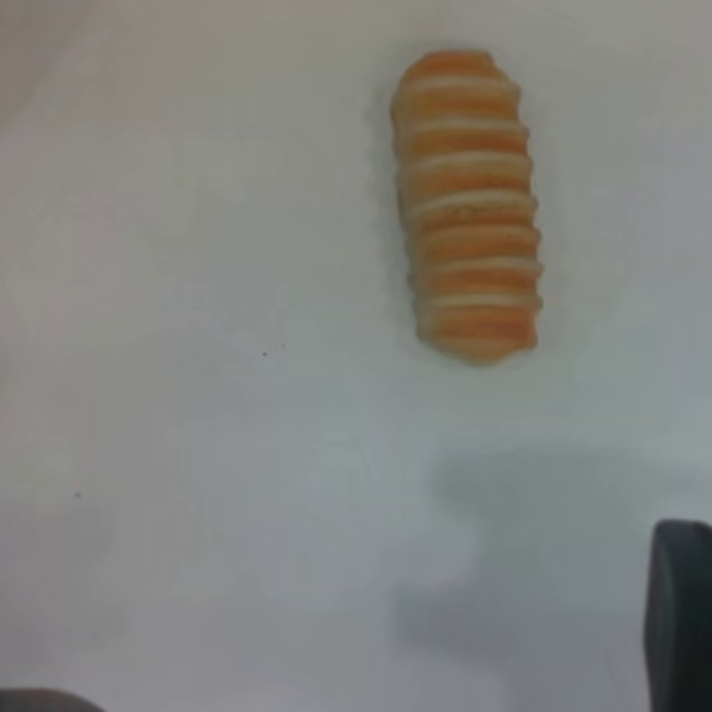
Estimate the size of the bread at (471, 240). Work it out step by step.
Actual size ≈ 14.3 cm
Edges: (451, 51), (485, 362)
Apparent size = √((485 − 451)² + (362 − 51)²) = 313 px
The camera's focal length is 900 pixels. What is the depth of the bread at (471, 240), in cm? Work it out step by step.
Distance from the camera = focal length × actual size ÷ apparent size = 900 × 14.3 ÷ 313 = 41.1 cm
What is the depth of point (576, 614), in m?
0.42
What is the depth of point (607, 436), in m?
0.43
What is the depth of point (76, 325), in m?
0.42
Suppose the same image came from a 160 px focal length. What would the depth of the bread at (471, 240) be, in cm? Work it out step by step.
Distance from the camera = focal length × actual size ÷ apparent size = 160 × 14.3 ÷ 313 = 7.3 cm
